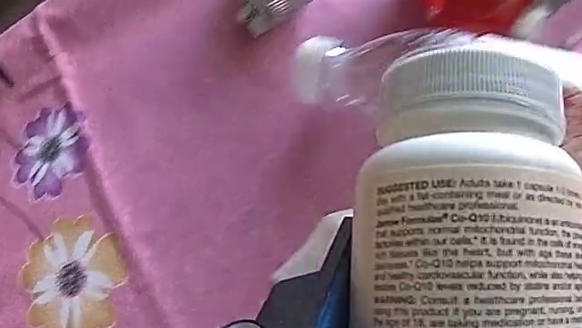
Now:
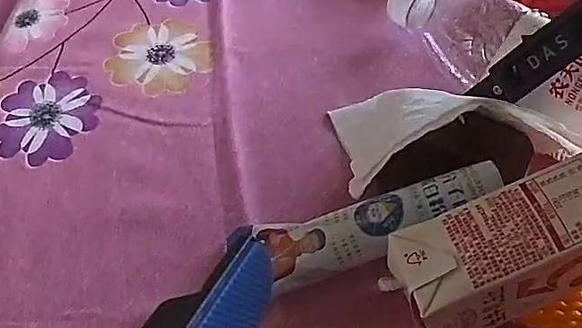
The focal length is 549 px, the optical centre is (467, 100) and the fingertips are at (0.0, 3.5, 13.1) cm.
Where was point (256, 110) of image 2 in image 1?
[196, 313]
